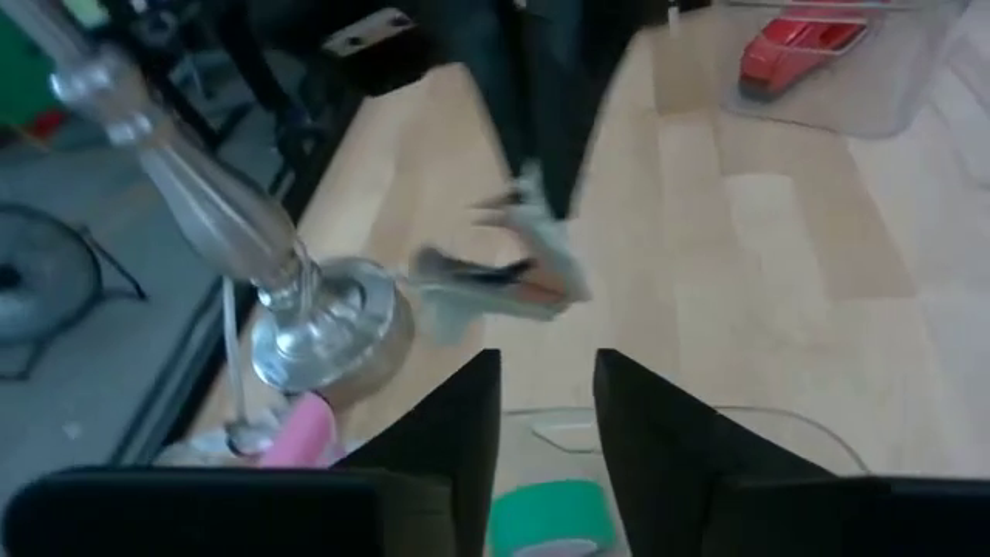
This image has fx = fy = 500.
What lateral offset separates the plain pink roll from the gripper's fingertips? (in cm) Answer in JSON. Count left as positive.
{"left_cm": 11.6}
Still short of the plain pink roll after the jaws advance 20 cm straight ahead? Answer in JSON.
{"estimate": false}
